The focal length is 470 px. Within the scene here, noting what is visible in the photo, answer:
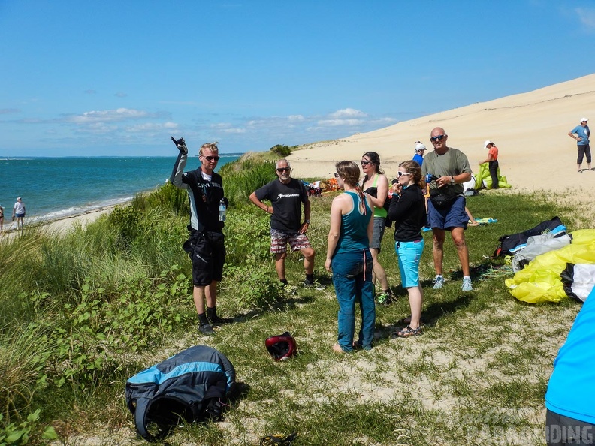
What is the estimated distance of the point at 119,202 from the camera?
27.4 metres

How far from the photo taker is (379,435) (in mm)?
3141

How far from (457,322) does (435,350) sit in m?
0.75

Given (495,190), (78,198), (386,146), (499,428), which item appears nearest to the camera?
(499,428)

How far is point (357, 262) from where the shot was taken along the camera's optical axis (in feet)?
14.1

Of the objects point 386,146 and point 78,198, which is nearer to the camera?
point 78,198

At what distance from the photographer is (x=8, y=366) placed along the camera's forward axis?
3.87 m

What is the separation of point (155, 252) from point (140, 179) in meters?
54.2

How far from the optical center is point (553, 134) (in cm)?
3456

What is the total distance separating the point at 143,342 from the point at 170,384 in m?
1.48

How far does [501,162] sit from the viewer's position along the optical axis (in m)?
23.9

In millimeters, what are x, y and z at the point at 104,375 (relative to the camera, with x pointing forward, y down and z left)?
(4117, 1324, 1683)

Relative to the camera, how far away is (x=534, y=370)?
3.84 m

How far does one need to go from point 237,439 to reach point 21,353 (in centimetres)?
213

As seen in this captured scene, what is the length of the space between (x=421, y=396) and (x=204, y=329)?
2588 mm

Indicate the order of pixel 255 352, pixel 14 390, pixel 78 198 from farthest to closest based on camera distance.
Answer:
pixel 78 198 > pixel 255 352 > pixel 14 390

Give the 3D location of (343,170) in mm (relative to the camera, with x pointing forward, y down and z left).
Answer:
(4309, -482, -421)

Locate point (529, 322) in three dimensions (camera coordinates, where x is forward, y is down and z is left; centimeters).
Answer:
(485, 102, -238)

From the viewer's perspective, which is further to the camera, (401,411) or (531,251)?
(531,251)

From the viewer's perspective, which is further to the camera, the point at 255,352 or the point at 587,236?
the point at 587,236

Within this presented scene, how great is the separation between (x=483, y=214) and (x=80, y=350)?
975 cm

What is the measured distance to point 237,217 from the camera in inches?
407

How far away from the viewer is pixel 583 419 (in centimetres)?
141
